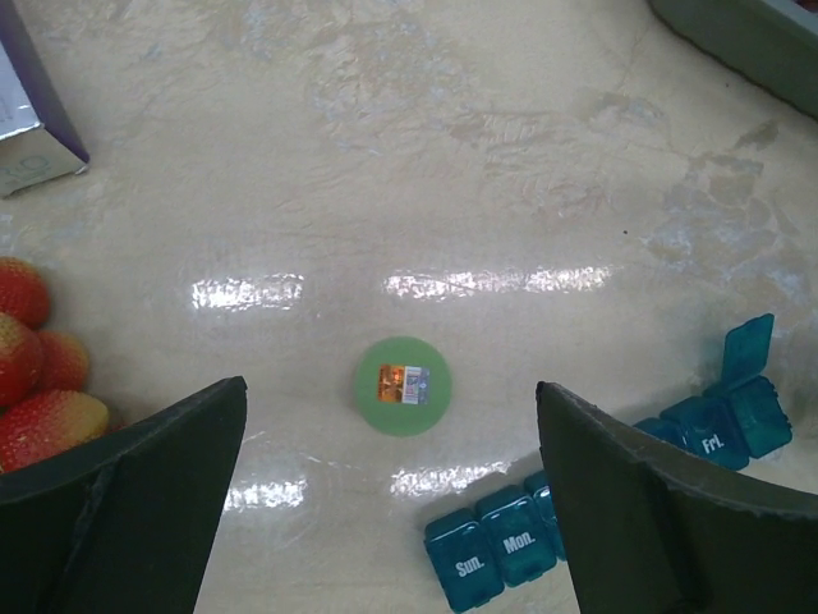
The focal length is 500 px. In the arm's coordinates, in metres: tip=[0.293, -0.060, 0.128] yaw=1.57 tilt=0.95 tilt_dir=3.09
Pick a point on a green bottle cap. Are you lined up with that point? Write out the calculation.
Green bottle cap: at (401, 377)
Going straight down, the gripper lands at: (381, 382)
Error right in the picture ≈ 0.009 m
Error up in the picture ≈ 0.002 m
Picture right, in the arm's axes = (cos(yaw), sin(yaw)) = (cos(1.57), sin(1.57)) = (0.001, 1.000)
Picture up, in the arm's axes = (-sin(yaw), cos(yaw)) = (-1.000, 0.001)
Move = error right × picture right + error up × picture up = 0.009 × (0.001, 1.000) + 0.002 × (-1.000, 0.001) = (-0.002, 0.009) m
New position = tip + move = (0.293, -0.060) + (-0.002, 0.009) = (0.291, -0.051) m
Length of the move = √((-0.002)² + 0.009²) = 0.009 m
Lined up (within 0.02 m)? 0.009 < 0.02, so yes
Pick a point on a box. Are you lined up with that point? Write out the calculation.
Box: at (41, 146)
Going straight down, the gripper lands at: (381, 382)
Error right in the picture ≈ -0.156 m
Error up in the picture ≈ 0.105 m
Picture right, in the arm's axes = (cos(yaw), sin(yaw)) = (cos(1.57), sin(1.57)) = (0.001, 1.000)
Picture up, in the arm's axes = (-sin(yaw), cos(yaw)) = (-1.000, 0.001)
Move = error right × picture right + error up × picture up = -0.156 × (0.001, 1.000) + 0.105 × (-1.000, 0.001) = (-0.105, -0.156) m
New position = tip + move = (0.293, -0.060) + (-0.105, -0.156) = (0.188, -0.216) m
Length of the move = √((-0.105)² + (-0.156)²) = 0.188 m
Lined up (within 0.02 m)? 0.188 ≥ 0.02, so no
